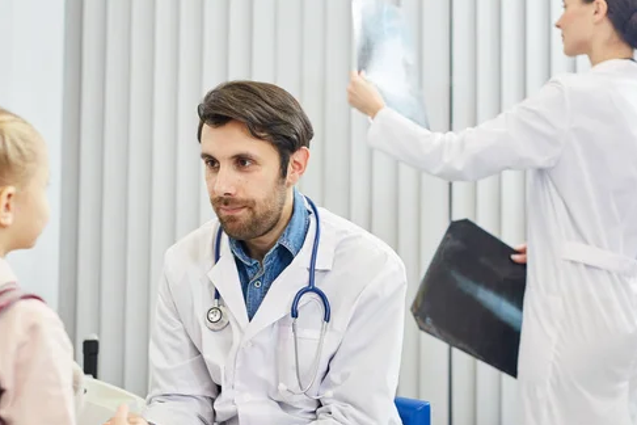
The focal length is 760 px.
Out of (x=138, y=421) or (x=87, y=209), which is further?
(x=87, y=209)

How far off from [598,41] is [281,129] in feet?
2.81

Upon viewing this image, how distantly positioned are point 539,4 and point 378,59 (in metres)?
0.73

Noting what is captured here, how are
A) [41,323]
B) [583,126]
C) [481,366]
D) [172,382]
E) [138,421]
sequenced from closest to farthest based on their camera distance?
1. [41,323]
2. [138,421]
3. [172,382]
4. [583,126]
5. [481,366]

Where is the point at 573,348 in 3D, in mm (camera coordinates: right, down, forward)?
(542, 288, 1611)

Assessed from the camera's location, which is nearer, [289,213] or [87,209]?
[289,213]

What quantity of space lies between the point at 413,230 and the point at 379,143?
0.63 metres

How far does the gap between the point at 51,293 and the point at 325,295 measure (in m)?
1.42

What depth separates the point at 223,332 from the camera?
1352 millimetres

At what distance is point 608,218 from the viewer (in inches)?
64.8

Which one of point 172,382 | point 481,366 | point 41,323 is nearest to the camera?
point 41,323

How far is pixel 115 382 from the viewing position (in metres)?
2.50

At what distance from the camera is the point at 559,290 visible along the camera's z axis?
65.1 inches

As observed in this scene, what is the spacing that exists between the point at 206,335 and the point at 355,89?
34.5 inches

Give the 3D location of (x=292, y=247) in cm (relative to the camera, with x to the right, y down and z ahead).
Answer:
(-5, 6, 138)

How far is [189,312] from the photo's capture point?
1.40m

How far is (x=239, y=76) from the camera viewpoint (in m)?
2.51

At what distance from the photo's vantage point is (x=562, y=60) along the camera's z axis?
2.45 metres

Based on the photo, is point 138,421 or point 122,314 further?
point 122,314

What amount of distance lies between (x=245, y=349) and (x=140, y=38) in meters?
1.53

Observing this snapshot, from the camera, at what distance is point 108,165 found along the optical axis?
251 centimetres

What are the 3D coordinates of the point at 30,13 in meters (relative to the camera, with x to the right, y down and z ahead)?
(-0.85, -0.58, 2.25)

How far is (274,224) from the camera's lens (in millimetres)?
1395
